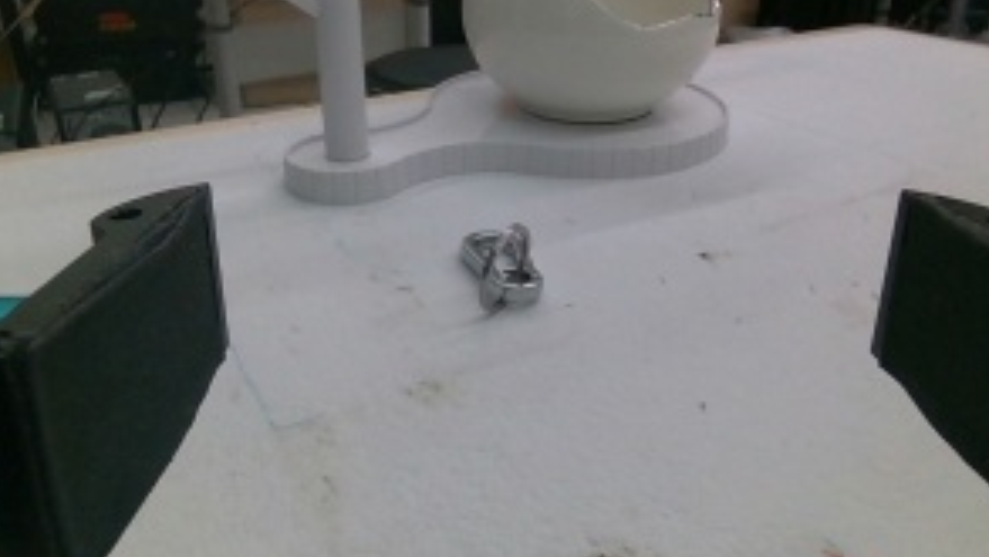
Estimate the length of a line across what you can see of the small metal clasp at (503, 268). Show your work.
Physical size ≈ 2.2 cm
Opposite edges: (472, 278), (530, 260)
Apparent size = √((530 - 472)² + (278 - 260)²) = 61 px
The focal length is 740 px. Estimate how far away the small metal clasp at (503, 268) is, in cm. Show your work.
Distance = focal length × physical size / apparent size = 740 × 2.2 / 61 = 26.7 cm
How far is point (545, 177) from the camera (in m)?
0.354
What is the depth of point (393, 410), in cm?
19.8
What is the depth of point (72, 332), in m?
0.061
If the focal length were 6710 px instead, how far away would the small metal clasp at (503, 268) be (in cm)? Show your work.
Distance = focal length × physical size / apparent size = 6710 × 2.2 / 61 = 242.0 cm
